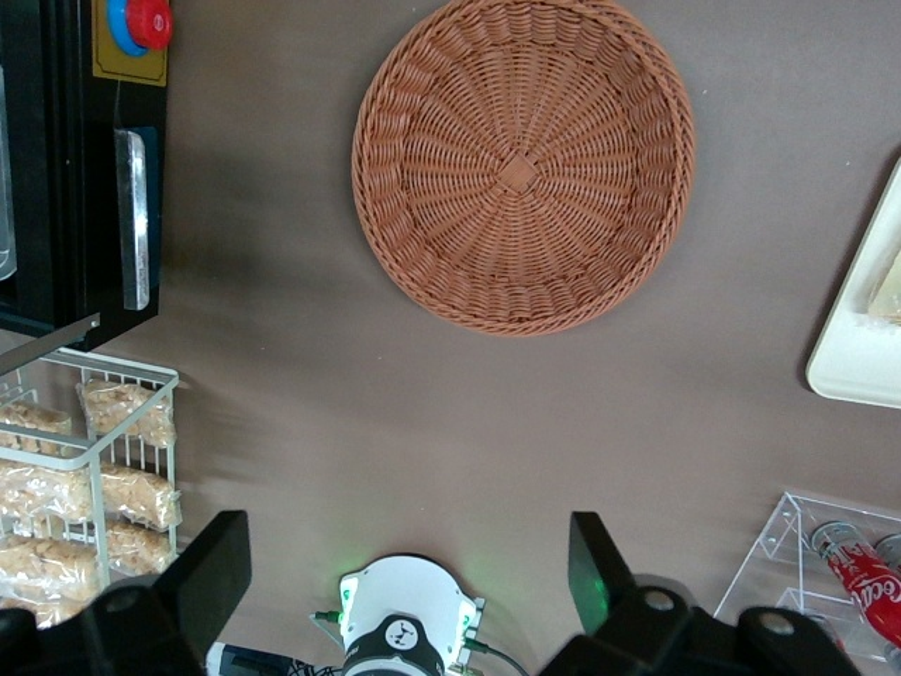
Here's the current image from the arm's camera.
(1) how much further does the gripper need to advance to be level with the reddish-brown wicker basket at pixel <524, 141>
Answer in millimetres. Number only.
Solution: 370
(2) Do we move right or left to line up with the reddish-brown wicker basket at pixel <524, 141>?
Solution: right
